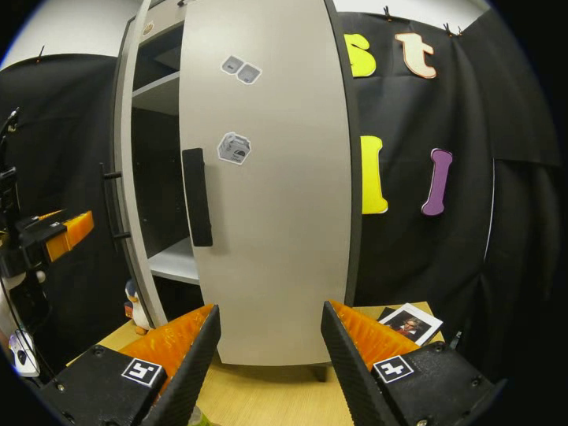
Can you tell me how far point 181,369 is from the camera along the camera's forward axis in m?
0.070

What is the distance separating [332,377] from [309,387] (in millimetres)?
68

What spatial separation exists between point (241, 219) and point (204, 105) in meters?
0.208

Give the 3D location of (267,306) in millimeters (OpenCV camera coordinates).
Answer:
(-26, 185, 387)

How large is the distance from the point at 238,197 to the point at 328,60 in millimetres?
291

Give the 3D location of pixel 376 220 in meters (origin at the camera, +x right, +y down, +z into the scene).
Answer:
(0.359, 0.031, 0.877)

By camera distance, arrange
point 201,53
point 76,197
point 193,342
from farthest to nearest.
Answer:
1. point 76,197
2. point 201,53
3. point 193,342

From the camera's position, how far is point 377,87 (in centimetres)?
75.2

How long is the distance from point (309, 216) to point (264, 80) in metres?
0.247

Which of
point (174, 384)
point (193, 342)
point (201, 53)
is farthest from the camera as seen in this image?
point (201, 53)

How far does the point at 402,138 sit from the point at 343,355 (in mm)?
911

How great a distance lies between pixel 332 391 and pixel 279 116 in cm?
69.0

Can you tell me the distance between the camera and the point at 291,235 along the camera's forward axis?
36.1 centimetres

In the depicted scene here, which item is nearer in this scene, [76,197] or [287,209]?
[287,209]

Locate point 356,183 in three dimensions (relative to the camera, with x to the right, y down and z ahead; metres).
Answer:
(0.108, -0.050, 0.342)

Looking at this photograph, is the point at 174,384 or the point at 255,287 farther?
the point at 255,287

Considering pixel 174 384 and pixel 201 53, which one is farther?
pixel 201 53

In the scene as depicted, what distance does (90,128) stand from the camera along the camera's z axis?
0.566 metres

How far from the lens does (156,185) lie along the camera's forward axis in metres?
0.615

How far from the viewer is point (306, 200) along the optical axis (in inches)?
13.74

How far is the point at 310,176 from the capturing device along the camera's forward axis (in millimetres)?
340

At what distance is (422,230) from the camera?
2.775ft

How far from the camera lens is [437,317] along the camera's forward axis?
2.910 feet
